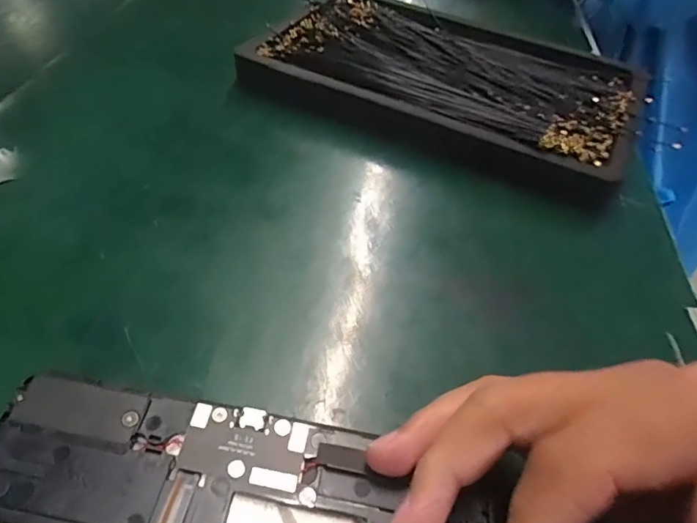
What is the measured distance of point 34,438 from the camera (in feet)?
0.460

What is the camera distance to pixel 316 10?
1.243 feet

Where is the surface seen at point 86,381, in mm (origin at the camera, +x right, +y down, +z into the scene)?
(-84, 38, 155)

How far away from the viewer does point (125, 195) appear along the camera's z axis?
0.830ft

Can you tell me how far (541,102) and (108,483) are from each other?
30.4 cm

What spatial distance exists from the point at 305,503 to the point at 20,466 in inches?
3.20

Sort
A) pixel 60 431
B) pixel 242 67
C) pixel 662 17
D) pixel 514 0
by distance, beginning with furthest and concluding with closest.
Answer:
pixel 514 0
pixel 662 17
pixel 242 67
pixel 60 431

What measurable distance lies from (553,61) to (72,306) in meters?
0.346

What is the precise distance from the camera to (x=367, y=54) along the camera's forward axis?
35.3 cm

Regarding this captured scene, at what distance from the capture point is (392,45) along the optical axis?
1.177 ft

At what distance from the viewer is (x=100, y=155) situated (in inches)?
10.69

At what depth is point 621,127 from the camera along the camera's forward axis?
0.301 metres

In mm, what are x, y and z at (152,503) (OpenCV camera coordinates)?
(-54, 67, 132)

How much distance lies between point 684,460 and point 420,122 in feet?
0.730

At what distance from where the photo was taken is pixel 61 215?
0.237 meters

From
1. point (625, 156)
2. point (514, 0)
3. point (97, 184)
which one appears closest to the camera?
point (97, 184)

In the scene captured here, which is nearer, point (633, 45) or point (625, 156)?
point (625, 156)

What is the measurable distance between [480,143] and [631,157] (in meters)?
0.089

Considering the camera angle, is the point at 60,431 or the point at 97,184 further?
the point at 97,184

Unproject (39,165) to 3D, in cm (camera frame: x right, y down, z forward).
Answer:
(-16.4, -5.1, 25.8)

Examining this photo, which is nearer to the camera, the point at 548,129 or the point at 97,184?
the point at 97,184

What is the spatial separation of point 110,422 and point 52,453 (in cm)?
1.7

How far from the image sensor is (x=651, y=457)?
0.111 m
